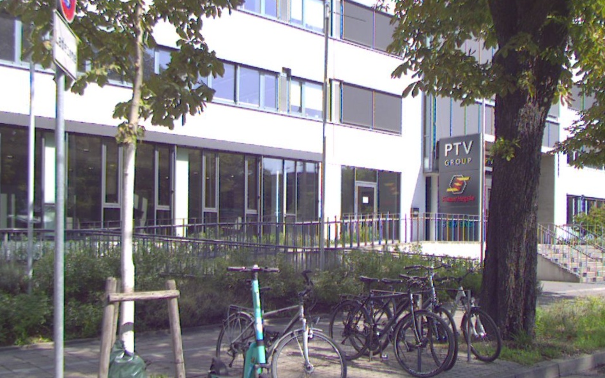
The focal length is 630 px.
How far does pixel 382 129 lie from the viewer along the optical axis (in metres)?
25.6

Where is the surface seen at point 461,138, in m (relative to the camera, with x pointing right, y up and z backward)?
(6.42, 1.96, -26.26)

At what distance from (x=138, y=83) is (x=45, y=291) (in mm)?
5875

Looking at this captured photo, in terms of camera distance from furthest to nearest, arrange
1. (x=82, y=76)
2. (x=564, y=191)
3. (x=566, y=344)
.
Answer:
(x=564, y=191)
(x=566, y=344)
(x=82, y=76)

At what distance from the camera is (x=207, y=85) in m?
5.62

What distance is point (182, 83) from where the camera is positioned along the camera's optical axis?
5.51m

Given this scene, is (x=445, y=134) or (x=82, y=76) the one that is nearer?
(x=82, y=76)

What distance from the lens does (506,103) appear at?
8990mm

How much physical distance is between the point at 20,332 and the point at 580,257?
2188 cm

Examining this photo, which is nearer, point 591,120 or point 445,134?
point 591,120

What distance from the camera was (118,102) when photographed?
528 cm

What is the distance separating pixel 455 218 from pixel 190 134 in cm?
929

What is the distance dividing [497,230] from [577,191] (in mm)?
30363

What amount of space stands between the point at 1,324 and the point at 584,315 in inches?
359

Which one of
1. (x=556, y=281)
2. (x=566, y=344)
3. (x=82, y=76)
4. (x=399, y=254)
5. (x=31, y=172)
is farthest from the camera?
(x=556, y=281)

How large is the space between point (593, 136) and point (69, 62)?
579 inches

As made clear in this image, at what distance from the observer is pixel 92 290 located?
10.0 m

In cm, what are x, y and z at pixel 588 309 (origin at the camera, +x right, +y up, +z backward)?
(484, -199, -1088)

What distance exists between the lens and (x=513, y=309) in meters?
8.69

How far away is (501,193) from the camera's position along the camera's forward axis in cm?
890

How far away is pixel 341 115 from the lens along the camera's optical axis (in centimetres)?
2423

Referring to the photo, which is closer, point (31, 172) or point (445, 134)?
point (31, 172)

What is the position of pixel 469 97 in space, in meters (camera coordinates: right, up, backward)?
(2.22, 1.16, -8.66)
